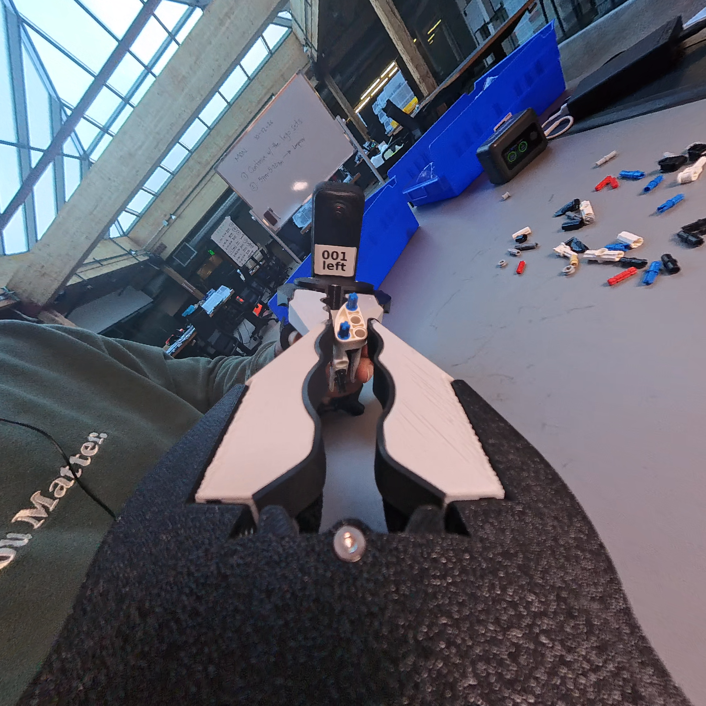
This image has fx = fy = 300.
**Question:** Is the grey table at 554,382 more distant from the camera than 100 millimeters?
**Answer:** yep

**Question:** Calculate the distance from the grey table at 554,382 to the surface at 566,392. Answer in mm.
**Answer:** 11 millimeters

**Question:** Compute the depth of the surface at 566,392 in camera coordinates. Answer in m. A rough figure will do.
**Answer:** 0.18 meters

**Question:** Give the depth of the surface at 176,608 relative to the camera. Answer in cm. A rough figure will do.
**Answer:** 4 centimeters

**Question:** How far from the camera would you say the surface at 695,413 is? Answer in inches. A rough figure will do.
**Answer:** 5 inches

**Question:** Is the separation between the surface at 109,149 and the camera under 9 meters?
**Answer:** yep

